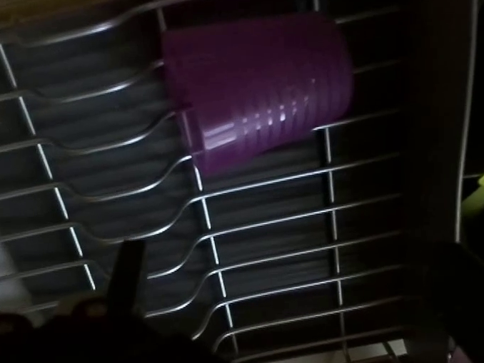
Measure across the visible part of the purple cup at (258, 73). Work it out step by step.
True size ≈ 6.6 cm
Endpoints: (240, 20), (284, 145)
Apparent size = √((284 - 240)² + (145 - 20)²) = 133 px
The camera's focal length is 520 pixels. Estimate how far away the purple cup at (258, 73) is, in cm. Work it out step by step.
Distance from the camera = focal length × true size / apparent size = 520 × 6.6 / 133 = 25.8 cm
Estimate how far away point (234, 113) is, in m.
0.242
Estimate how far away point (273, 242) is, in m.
0.372
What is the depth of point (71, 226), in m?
0.349
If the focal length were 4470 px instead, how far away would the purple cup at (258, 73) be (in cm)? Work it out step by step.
Distance from the camera = focal length × true size / apparent size = 4470 × 6.6 / 133 = 221.8 cm
